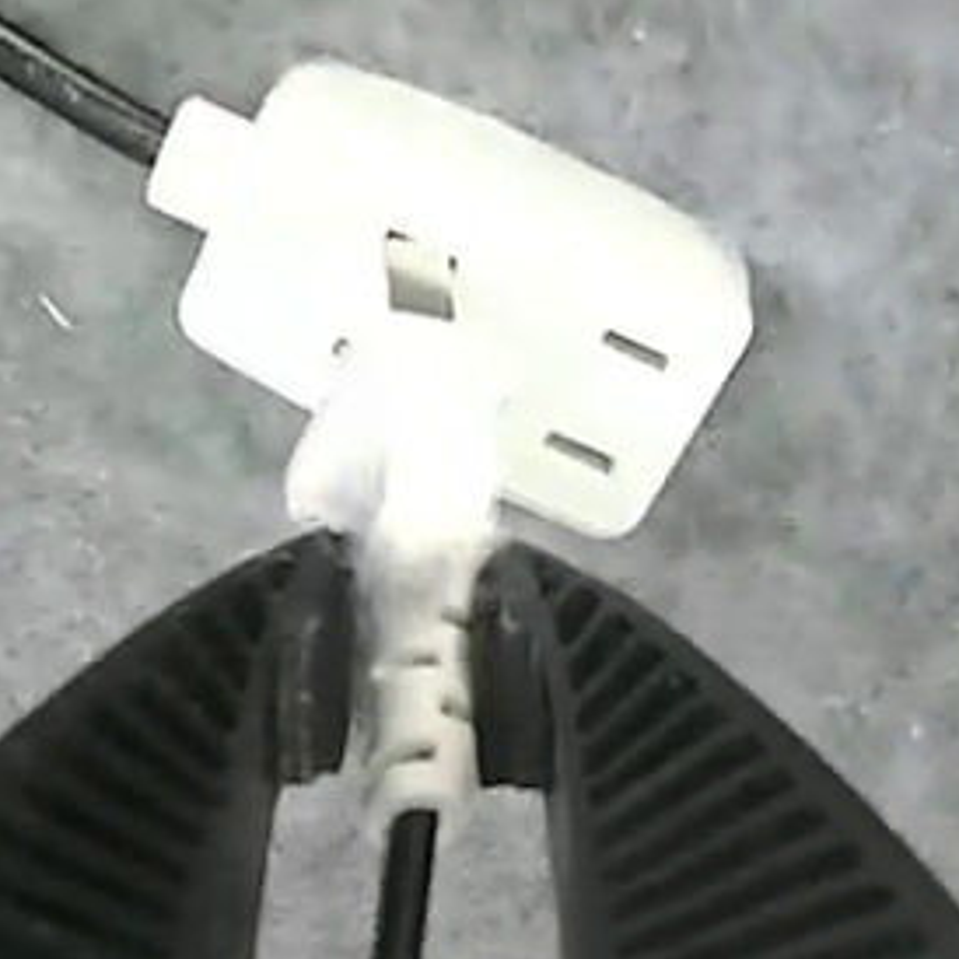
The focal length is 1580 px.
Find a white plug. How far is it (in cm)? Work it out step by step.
Location: (610, 306)
Edges: (162, 156), (710, 405)
Apparent size = √((710 - 162)² + (405 - 156)²) = 602 px
Actual size ≈ 5.7 cm
Distance = focal length · actual size / apparent size = 1580 · 5.7 / 602 = 15.0 cm
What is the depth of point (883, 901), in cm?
8.9
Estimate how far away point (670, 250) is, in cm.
14.2
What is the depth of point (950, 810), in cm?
18.6
